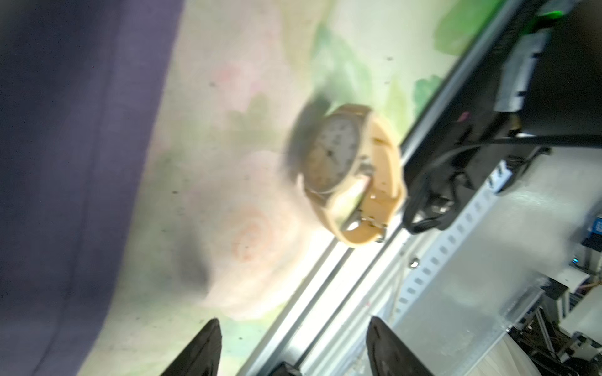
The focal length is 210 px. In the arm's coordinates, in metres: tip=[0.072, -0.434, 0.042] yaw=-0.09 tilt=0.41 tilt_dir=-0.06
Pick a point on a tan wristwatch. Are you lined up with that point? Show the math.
Tan wristwatch: pixel (345, 169)
Spot straight below the gripper: (272, 276)
Gap right in the picture ≈ 0.023 m
Gap up in the picture ≈ 0.063 m
Picture right, in the arm's axes = (cos(yaw), sin(yaw)) = (cos(-0.09), sin(-0.09)) = (0.996, -0.090)
Picture up, in the arm's axes = (-sin(yaw), cos(yaw)) = (0.090, 0.996)
Move = gap right × picture right + gap up × picture up = 0.023 × (0.996, -0.090) + 0.063 × (0.090, 0.996) = (0.029, 0.061) m
Target = tip + move = (0.072, -0.434) + (0.029, 0.061) = (0.101, -0.373) m
Distance to move = √(0.029² + 0.061²) = 0.068 m
Lined up (within 0.02 m)? 0.068 ≥ 0.02, so no
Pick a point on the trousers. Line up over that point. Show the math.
Trousers: pixel (64, 163)
Spot straight below the gripper: (272, 276)
Gap right in the picture ≈ -0.063 m
Gap up in the picture ≈ 0.070 m
Picture right, in the arm's axes = (cos(yaw), sin(yaw)) = (cos(-0.09), sin(-0.09)) = (0.996, -0.090)
Picture up, in the arm's axes = (-sin(yaw), cos(yaw)) = (0.090, 0.996)
Move = gap right × picture right + gap up × picture up = -0.063 × (0.996, -0.090) + 0.070 × (0.090, 0.996) = (-0.056, 0.075) m
Target = tip + move = (0.072, -0.434) + (-0.056, 0.075) = (0.016, -0.359) m
Distance to move = √((-0.056)² + 0.075²) = 0.094 m
Lined up to begin with (within 0.02 m)? 0.094 ≥ 0.02, so no
